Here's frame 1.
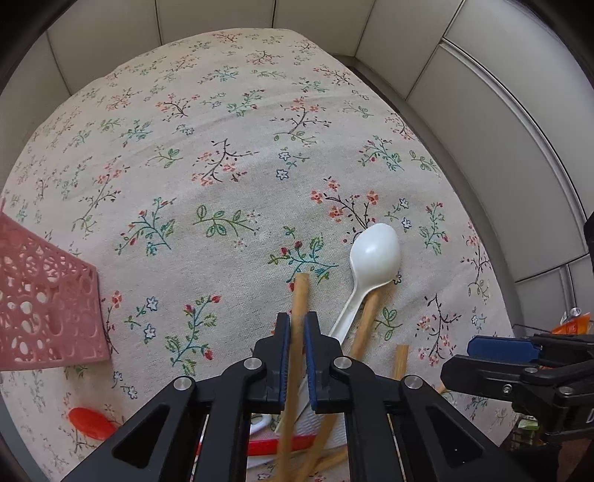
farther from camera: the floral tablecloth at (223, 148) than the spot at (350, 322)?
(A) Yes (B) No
A
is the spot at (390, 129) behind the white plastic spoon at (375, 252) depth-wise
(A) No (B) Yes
B
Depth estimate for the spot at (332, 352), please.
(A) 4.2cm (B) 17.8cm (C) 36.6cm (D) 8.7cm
D
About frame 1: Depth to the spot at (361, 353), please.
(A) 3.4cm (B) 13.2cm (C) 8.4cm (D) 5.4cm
B
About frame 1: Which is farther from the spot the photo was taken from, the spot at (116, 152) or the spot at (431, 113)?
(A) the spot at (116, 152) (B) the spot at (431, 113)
B
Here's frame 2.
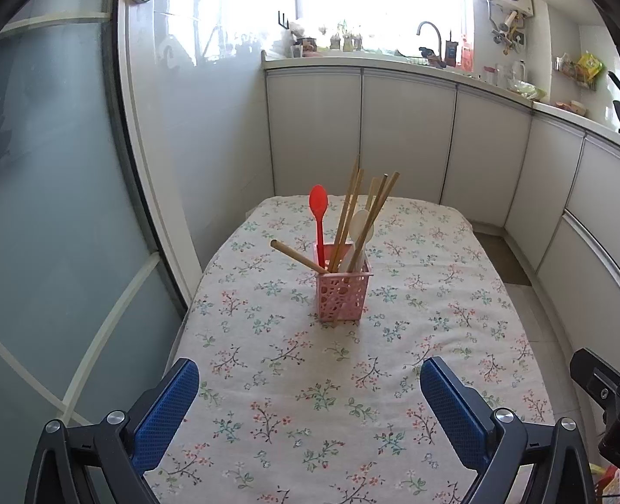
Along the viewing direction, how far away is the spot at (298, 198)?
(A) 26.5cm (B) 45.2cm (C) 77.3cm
C
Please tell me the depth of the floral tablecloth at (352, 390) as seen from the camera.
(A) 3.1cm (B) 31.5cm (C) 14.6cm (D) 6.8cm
B
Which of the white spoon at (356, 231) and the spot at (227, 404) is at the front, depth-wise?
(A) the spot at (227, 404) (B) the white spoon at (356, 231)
A
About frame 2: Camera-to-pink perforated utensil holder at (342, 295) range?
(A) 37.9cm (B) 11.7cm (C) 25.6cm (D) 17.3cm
A
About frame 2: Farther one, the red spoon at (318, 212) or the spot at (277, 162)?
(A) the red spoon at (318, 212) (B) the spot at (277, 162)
B
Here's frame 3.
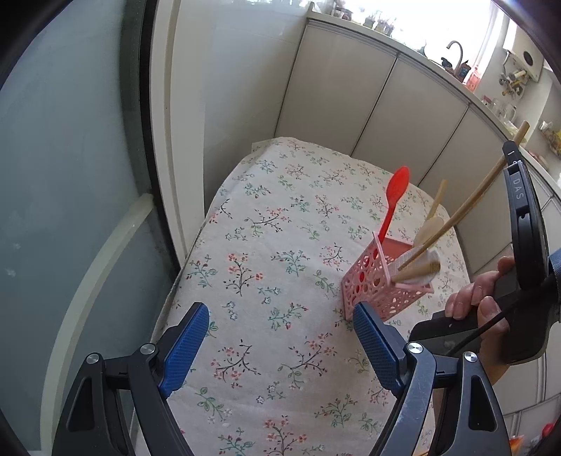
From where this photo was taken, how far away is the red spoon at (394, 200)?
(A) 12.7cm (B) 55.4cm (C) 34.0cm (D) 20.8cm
D
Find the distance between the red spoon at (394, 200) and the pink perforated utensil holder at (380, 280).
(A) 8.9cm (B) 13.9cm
A
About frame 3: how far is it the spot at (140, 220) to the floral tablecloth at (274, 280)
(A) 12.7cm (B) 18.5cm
B
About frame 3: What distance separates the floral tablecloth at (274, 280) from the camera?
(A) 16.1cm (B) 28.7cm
B
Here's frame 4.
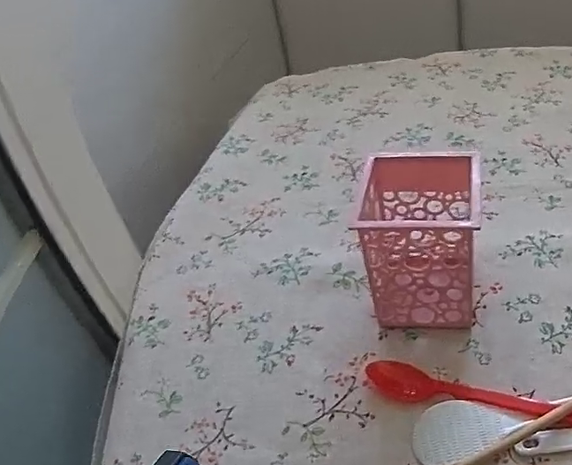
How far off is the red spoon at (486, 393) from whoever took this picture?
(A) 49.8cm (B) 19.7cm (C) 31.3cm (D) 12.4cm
C
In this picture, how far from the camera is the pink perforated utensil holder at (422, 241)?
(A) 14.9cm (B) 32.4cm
B
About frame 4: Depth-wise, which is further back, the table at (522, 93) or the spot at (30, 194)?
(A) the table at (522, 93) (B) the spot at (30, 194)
A
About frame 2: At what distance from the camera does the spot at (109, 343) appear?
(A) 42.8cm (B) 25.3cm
B
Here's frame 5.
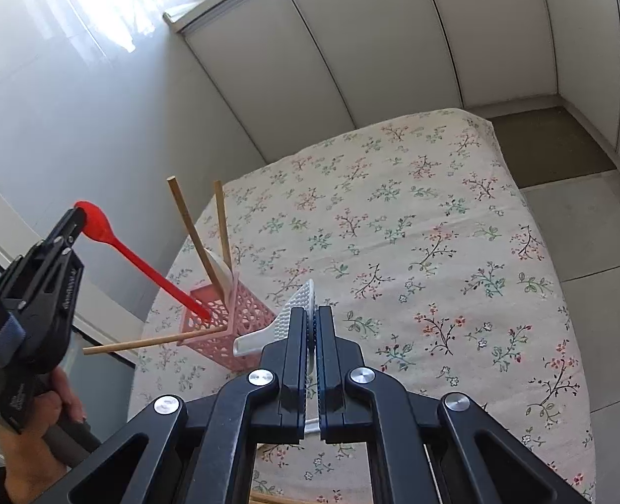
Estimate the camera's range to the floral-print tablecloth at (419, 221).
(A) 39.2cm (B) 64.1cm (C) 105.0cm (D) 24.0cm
A
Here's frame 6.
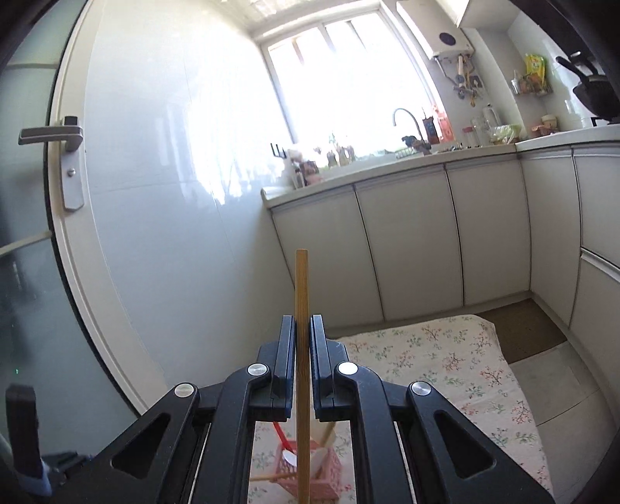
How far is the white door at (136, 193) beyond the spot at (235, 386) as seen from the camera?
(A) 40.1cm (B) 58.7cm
A
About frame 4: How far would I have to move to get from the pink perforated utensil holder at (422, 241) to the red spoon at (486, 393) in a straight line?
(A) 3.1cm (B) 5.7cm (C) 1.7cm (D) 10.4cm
D
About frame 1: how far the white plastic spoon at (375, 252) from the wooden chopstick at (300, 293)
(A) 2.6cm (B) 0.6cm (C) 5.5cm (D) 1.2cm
C
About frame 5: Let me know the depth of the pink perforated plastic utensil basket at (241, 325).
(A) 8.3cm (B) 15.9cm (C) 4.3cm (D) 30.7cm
D
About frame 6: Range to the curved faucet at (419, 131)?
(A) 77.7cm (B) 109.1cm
B
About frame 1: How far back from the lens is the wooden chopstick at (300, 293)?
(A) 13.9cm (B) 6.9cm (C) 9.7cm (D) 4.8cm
A
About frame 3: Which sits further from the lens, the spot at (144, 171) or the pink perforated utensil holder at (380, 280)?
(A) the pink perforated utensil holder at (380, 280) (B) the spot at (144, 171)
A
